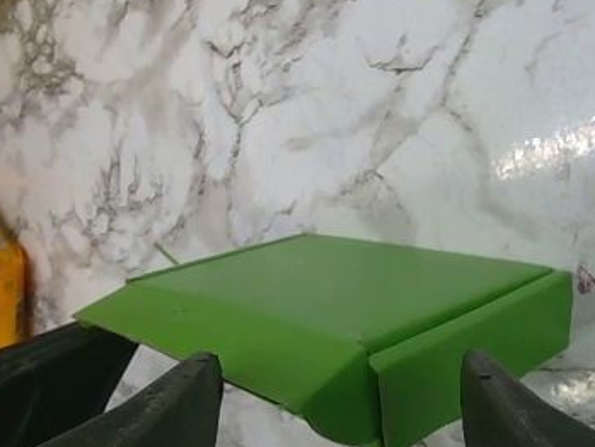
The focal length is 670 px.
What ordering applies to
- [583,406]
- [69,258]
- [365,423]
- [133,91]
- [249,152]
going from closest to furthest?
1. [365,423]
2. [583,406]
3. [249,152]
4. [133,91]
5. [69,258]

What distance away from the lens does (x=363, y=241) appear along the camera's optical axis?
261mm

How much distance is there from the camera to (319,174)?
278 mm

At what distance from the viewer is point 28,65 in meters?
0.536

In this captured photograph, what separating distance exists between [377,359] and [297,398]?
0.82 inches

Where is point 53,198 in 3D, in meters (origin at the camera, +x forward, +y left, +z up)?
(0.538, 0.186, 0.018)

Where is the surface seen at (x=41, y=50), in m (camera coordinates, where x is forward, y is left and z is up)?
(0.508, 0.181, 0.122)

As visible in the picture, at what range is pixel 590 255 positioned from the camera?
185mm

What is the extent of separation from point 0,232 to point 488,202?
526 mm

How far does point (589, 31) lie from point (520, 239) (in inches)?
2.48

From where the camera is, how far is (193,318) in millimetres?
195

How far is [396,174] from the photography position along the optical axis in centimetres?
24.3

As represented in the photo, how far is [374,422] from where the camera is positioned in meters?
0.147

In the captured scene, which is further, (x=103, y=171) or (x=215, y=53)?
(x=103, y=171)

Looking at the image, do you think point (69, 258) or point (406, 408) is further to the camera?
point (69, 258)

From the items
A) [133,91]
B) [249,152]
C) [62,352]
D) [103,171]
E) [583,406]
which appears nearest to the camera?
[583,406]

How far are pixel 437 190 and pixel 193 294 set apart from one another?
0.089 meters

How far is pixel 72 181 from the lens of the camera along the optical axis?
500 mm

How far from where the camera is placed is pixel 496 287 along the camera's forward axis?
179mm

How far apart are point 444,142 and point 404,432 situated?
0.353 ft

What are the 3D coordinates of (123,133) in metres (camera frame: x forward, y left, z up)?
(0.420, 0.103, 0.053)

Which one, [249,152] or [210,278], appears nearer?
[210,278]

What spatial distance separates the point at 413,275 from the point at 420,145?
0.174ft
